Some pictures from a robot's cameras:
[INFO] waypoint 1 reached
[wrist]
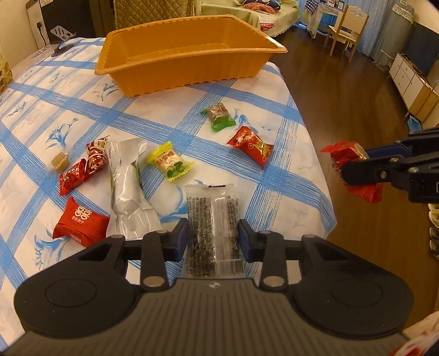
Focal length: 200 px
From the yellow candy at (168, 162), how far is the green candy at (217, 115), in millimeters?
83 mm

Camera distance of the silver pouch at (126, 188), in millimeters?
165 mm

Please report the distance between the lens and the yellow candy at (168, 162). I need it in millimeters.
196 mm

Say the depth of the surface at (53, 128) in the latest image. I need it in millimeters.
236 mm

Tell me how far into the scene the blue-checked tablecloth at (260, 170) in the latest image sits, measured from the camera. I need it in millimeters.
210 mm

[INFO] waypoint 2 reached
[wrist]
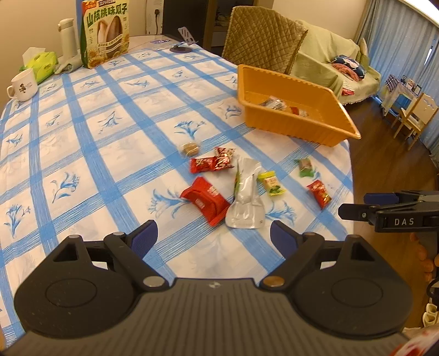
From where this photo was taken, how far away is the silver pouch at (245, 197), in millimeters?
269 mm

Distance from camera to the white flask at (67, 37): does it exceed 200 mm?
Yes

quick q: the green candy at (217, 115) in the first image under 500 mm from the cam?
Yes

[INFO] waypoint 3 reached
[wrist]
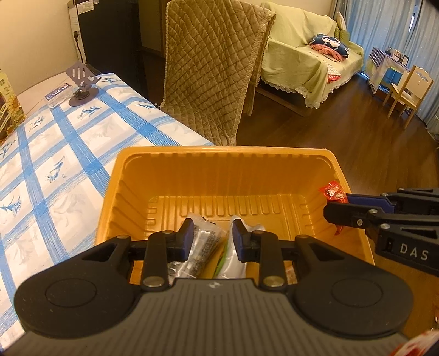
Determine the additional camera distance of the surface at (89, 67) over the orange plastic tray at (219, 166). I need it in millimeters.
340 mm

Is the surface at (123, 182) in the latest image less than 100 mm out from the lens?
No

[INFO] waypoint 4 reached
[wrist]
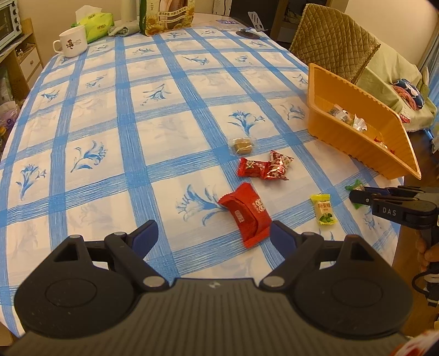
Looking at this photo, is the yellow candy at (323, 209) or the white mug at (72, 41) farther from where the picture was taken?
The white mug

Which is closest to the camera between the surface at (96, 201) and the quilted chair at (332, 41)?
The surface at (96, 201)

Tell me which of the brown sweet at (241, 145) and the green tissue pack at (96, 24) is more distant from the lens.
The green tissue pack

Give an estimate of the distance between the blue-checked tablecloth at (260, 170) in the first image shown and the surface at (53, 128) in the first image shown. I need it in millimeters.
301 mm

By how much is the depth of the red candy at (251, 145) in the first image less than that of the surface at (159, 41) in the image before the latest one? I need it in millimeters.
2093 mm

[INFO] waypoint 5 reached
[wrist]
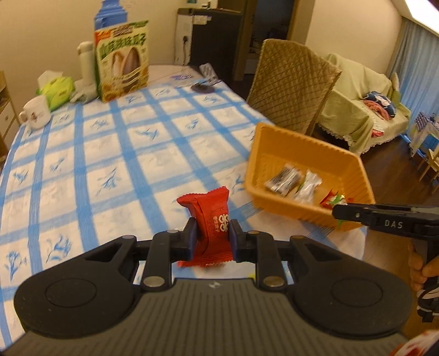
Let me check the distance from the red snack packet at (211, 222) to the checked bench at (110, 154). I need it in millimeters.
360 mm

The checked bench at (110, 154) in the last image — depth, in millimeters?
414 mm

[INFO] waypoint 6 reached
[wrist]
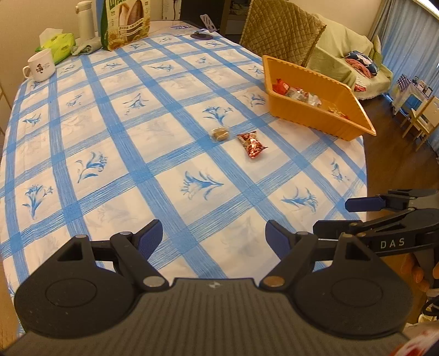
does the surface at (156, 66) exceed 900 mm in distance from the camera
No

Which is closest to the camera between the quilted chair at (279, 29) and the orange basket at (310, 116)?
The orange basket

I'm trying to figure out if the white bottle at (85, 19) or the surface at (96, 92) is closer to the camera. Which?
The surface at (96, 92)

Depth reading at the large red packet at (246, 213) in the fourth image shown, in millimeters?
206 mm

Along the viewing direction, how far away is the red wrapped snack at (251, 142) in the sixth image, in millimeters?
329 mm

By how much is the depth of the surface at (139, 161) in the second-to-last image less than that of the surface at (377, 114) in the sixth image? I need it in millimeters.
1857 mm

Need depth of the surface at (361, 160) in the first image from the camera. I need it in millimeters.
128 mm

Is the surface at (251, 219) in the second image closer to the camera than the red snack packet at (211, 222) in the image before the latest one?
No

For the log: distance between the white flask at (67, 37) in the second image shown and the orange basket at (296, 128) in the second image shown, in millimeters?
883 mm

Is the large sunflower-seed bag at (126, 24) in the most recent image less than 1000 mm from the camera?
Yes

